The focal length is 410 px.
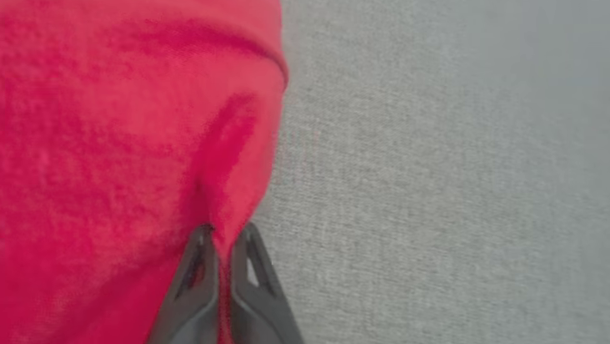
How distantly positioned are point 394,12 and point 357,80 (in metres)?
0.06

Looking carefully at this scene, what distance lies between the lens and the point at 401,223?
0.544 ft

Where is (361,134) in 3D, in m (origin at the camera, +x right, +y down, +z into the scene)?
(0.022, -0.015, 0.178)

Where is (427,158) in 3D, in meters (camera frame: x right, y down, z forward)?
(0.049, -0.005, 0.186)

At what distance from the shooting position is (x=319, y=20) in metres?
0.20

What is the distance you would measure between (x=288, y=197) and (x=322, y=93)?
5.3cm

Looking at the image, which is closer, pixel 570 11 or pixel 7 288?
pixel 7 288

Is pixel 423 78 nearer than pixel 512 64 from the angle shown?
Yes

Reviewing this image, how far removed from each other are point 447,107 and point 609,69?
151mm

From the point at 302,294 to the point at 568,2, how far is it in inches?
11.79

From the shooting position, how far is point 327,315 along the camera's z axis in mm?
138

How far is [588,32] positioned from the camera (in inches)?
12.28

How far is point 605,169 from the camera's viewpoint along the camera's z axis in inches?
8.82

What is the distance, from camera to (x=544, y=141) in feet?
0.72

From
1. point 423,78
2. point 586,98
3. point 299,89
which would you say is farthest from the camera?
point 586,98

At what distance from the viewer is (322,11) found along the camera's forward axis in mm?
208

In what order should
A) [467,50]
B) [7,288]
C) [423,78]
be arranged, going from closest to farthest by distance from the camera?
[7,288], [423,78], [467,50]

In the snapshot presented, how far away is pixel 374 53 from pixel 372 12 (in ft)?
0.10

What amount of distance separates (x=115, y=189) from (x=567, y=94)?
0.24 m

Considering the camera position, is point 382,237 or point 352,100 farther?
point 352,100

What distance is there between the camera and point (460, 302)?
15.8 centimetres

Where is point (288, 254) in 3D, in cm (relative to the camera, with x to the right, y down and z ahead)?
(-0.6, 2.8, 14.2)

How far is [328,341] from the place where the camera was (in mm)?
134
